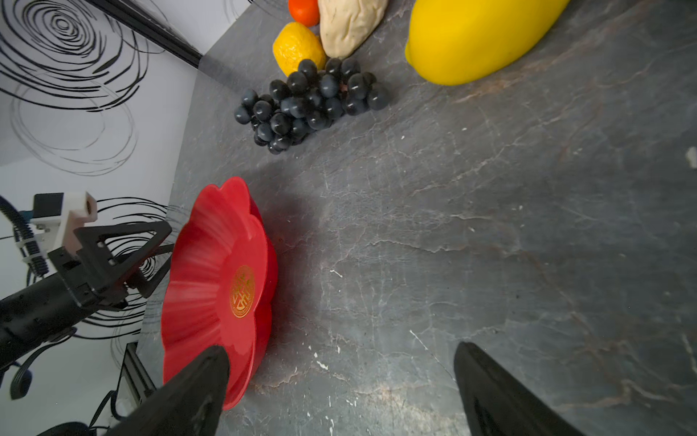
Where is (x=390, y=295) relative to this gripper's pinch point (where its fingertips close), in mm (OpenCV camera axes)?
(36, 5, 88)

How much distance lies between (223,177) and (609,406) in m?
0.472

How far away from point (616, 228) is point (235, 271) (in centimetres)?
35.3

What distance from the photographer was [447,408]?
0.146 m

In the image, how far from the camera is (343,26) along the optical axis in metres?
0.225

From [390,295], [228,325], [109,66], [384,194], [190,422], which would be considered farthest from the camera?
[109,66]

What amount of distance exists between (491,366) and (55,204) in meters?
0.441

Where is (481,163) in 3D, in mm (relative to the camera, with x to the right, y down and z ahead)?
(92, -33, 159)

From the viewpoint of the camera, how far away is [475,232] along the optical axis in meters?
0.154

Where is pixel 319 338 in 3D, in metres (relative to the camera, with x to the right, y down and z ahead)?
(-0.019, 0.101, 0.219)

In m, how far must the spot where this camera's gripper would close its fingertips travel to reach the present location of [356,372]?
0.113

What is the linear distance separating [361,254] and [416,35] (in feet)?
0.488

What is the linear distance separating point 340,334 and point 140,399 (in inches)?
21.04

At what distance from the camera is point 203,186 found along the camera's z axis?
47.7 cm

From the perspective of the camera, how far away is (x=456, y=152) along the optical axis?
6.73 inches

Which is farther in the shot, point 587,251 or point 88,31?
point 88,31

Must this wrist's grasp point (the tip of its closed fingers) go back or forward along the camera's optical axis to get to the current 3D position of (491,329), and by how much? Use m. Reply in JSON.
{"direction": "forward", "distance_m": 0.044}

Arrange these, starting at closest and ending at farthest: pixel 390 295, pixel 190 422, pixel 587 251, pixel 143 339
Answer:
1. pixel 190 422
2. pixel 587 251
3. pixel 390 295
4. pixel 143 339

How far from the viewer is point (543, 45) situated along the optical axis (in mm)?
149

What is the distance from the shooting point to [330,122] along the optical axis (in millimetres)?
254

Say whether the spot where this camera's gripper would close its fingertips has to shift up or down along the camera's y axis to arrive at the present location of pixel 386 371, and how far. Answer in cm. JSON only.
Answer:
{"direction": "down", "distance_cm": 5.2}

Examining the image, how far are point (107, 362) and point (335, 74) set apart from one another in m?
0.791

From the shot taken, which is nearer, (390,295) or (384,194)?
(390,295)

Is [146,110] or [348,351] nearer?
[348,351]

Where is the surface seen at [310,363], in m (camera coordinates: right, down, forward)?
(-0.028, 0.123, 0.220)

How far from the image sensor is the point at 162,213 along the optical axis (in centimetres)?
65.2

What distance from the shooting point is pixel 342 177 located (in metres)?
0.237
